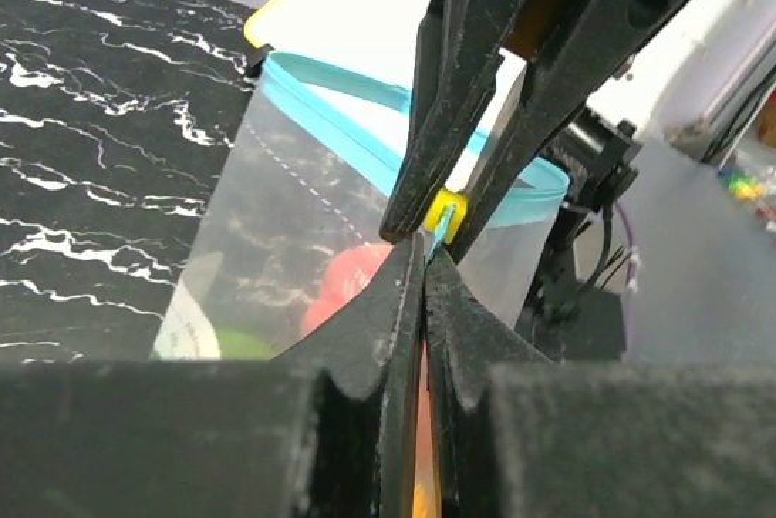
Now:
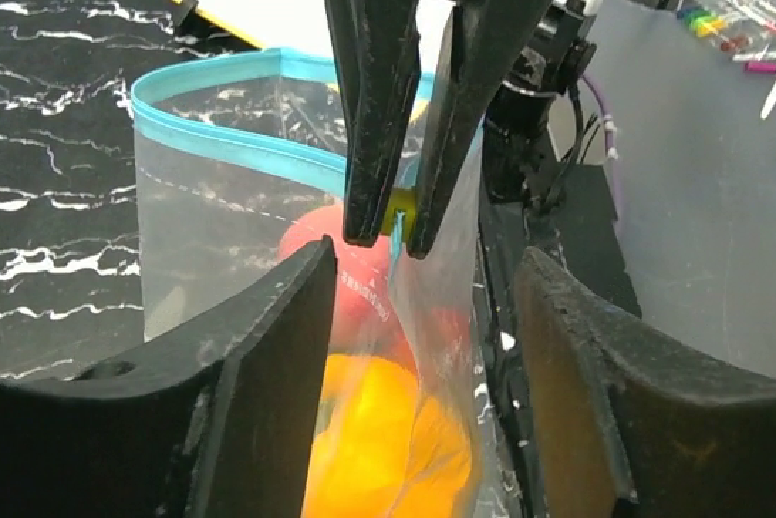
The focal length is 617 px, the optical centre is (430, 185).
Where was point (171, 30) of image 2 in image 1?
[242, 70]
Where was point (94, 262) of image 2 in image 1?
[109, 257]
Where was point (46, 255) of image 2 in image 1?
[66, 238]
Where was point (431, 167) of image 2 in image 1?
[482, 179]
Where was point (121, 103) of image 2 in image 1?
[179, 121]
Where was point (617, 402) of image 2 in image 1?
on the gripper
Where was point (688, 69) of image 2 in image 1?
[721, 225]
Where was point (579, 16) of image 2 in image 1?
[627, 140]
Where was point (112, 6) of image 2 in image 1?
[197, 37]
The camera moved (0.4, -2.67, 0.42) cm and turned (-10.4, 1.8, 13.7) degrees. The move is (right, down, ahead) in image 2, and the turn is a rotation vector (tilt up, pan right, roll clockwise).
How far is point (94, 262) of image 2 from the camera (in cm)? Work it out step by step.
Same point in image 1: (109, 257)
Lens distortion: small
Corrected for the turn = (109, 257) rotated by (10.4, -1.8, -13.7) degrees = (102, 222)
Parallax in y = 222 - 262 = -40 px
Pixels from centre = 222 - 185 = 37 px
Depth = (focal length × move down - pixels from centre × move ahead) / parallax = (617 × (-2.67) - 37 × 0.42) / (-40) = (-1647.39 - 15.54) / (-40) = -1662.93 / (-40) = 41.6 cm
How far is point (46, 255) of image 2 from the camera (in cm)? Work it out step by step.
Same point in image 1: (66, 238)
Lens distortion: small
Corrected for the turn = (66, 238) rotated by (10.4, -1.8, -13.7) degrees = (54, 215)
Parallax in y = 215 - 255 = -40 px
Pixels from centre = 215 - 185 = 30 px
Depth = (focal length × move down - pixels from centre × move ahead) / parallax = (617 × (-2.67) - 30 × 0.42) / (-40) = (-1647.39 - 12.6) / (-40) = -1659.99 / (-40) = 41.5 cm
